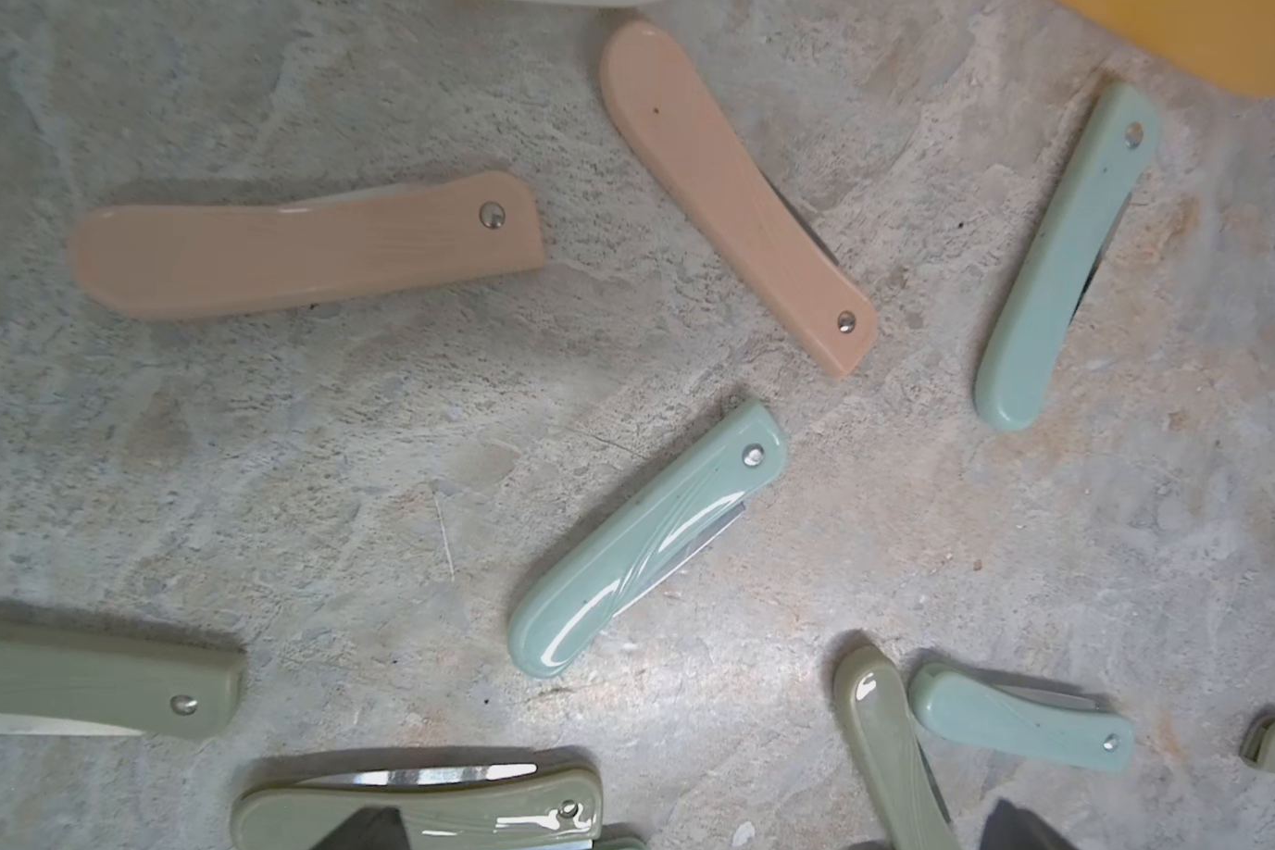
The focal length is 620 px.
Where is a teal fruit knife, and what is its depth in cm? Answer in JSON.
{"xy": [687, 506], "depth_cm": 17.5}
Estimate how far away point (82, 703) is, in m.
0.15
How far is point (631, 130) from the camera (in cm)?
15.3
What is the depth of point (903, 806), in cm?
21.4
